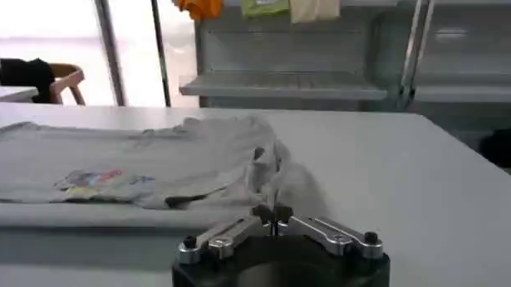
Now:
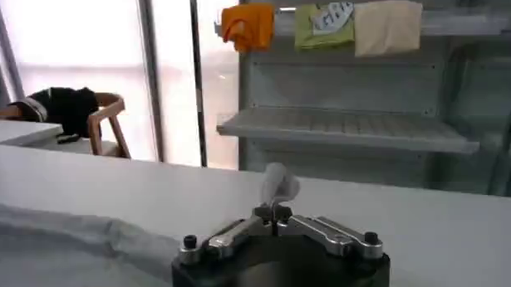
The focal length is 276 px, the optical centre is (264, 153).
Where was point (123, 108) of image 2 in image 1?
[83, 78]
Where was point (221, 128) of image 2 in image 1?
[183, 89]
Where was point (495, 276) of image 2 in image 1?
[346, 140]
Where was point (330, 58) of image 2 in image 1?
[275, 25]
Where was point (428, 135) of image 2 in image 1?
[351, 87]
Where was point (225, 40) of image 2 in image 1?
[181, 9]
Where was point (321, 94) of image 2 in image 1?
[269, 58]
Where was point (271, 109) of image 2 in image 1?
[226, 72]
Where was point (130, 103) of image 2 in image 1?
[88, 73]
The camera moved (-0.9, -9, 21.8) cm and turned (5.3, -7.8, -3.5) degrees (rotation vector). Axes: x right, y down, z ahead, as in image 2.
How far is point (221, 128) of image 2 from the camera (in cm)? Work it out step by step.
Same point in image 1: (183, 89)
Lens distortion: small
With the camera's turn undone = (183, 89) rotated by (-5.3, 7.8, 3.5) degrees = (227, 113)
Parallax in y = 113 - 128 = -15 px
Pixels from centre = 113 - 153 = -40 px
Depth = (focal length * move down - pixels from centre * move ahead) / parallax = (276 * (-9) - (-40) * 21.8) / (-15) = (-2484 - (-872)) / (-15) = -1612 / (-15) = 107.5 cm
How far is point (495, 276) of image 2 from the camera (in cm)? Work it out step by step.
Same point in image 1: (346, 140)
Lens distortion: small
With the camera's turn undone = (346, 140) rotated by (-5.3, 7.8, 3.5) degrees = (389, 172)
Parallax in x = 389 - 495 = -106 px
Pixels from centre = 389 - 264 = 125 px
Depth = (focal length * move right - pixels from centre * move ahead) / parallax = (276 * (-0.9) - 125 * 21.8) / (-106) = (-248.4 - 2725) / (-106) = -2973.4 / (-106) = 28.1 cm
